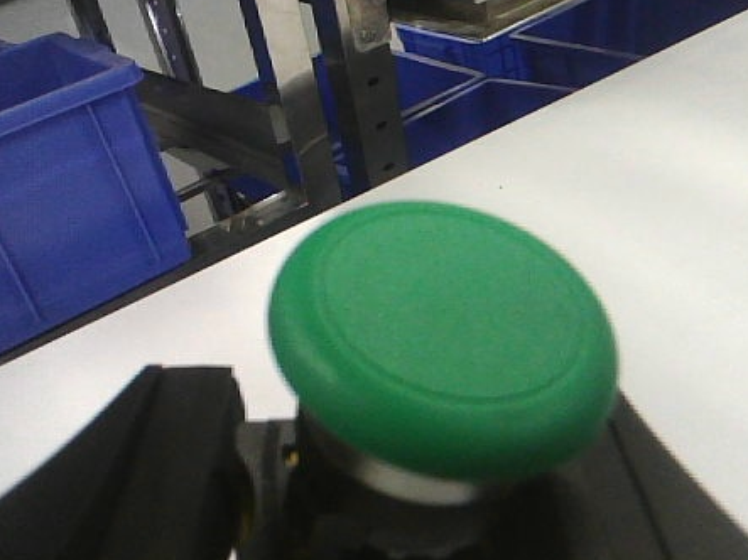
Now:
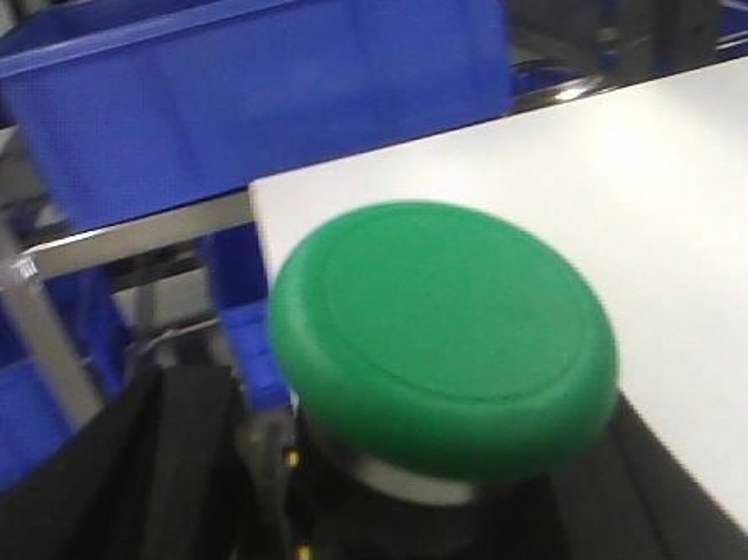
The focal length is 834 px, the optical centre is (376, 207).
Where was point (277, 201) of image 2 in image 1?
out of view
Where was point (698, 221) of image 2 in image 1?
hidden
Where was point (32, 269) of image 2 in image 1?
out of view
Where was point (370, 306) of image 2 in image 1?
moved
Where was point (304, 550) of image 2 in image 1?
moved
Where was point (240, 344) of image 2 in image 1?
out of view
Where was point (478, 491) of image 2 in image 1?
on the gripper
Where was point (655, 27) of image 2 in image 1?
[339, 130]
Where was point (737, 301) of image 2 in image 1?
hidden
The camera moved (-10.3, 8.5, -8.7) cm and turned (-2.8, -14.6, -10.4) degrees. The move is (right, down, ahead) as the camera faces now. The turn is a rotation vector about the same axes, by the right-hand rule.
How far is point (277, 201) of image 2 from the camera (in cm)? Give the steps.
In image 1: out of view, so can't triangulate
Estimated depth ≈ 66.3 cm
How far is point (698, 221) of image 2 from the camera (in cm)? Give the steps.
In image 1: hidden, so can't triangulate
Estimated depth ≈ 55.7 cm
